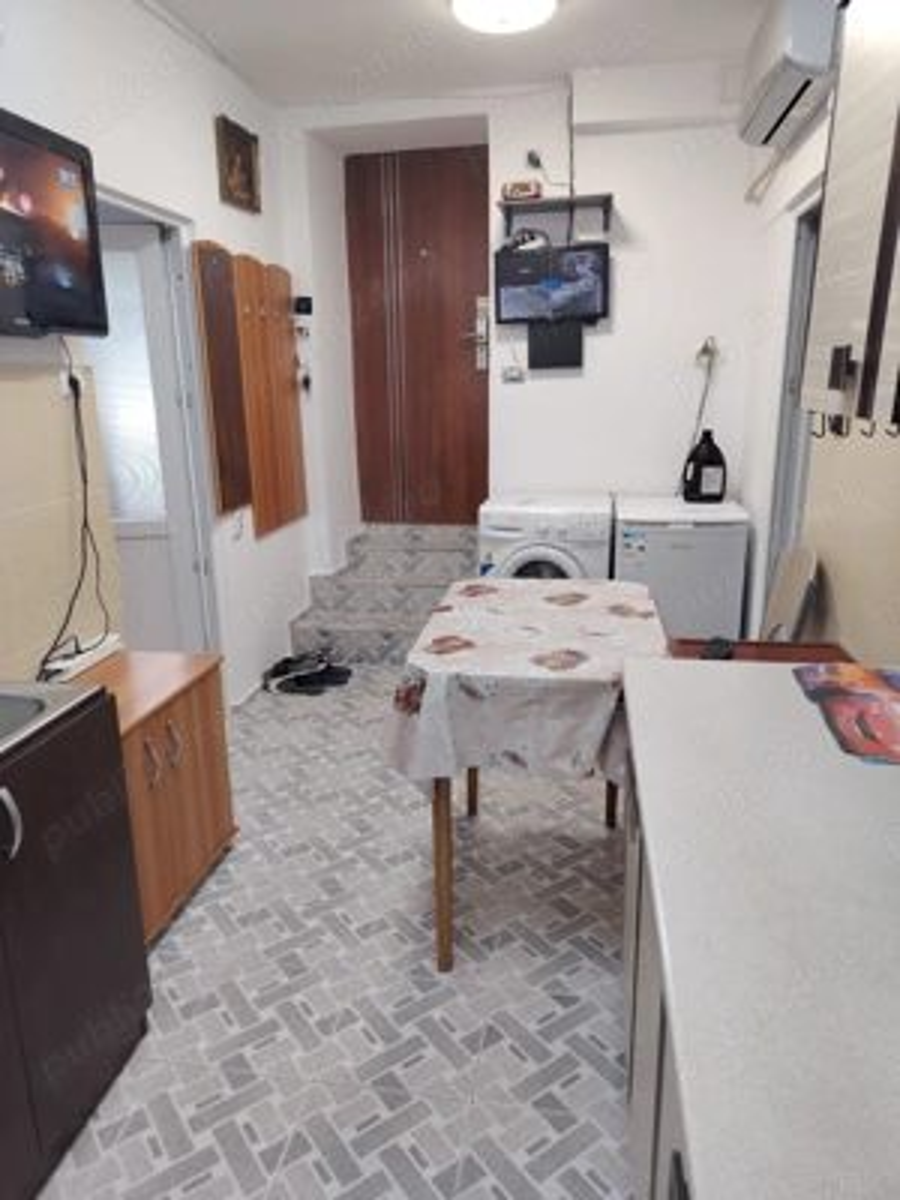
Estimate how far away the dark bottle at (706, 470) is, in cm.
389.1
